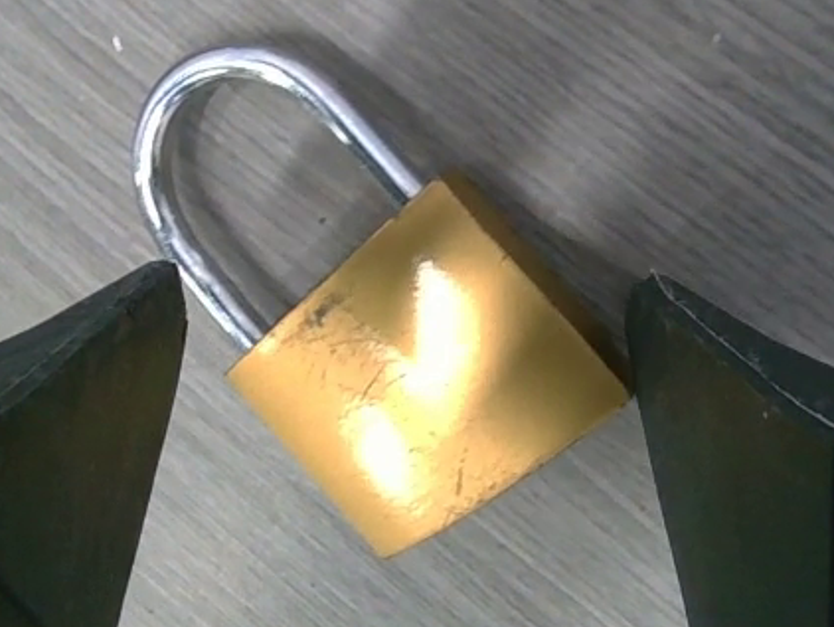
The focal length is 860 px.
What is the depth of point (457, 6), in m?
0.149
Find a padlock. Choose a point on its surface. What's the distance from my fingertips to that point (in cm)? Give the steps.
Where the fingertips would meet: pixel (404, 285), depth ≈ 14.9 cm
Padlock: pixel (431, 378), depth ≈ 15.1 cm
Forward = object depth − fingertip depth = 15.1 − 14.9 = 0.2 cm
Right of the fingertips ≈ 0.5 cm
Down from the fingertips ≈ 1.7 cm
Total distance = √(forward² + right² + down²) = √(0.2² + 0.5² + 1.7²) = 1.8 cm
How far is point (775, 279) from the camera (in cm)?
14.3
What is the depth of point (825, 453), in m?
0.078
